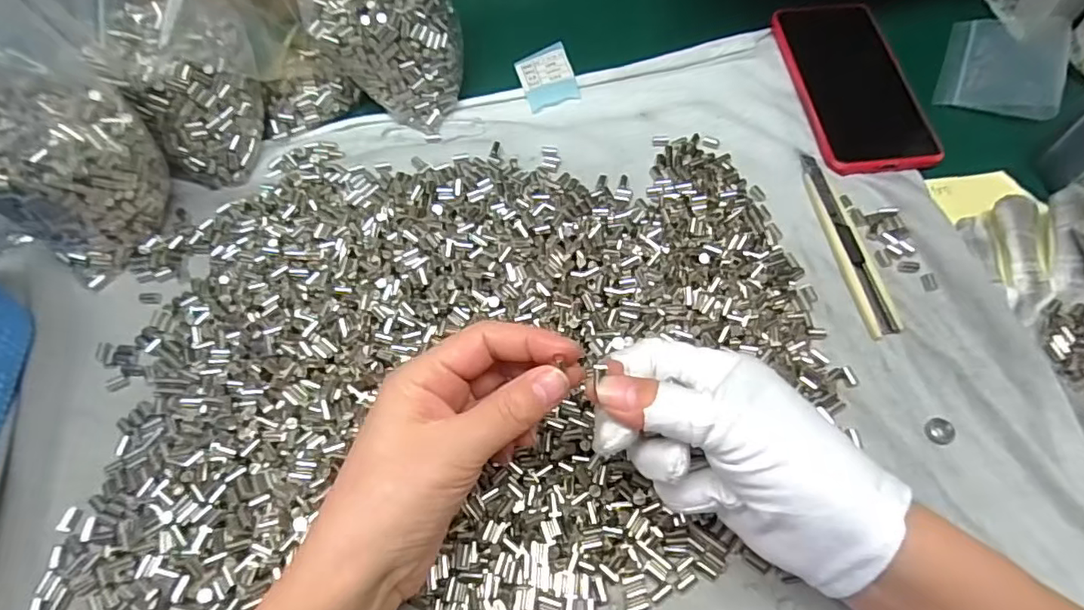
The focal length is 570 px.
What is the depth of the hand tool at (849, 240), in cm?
36.5
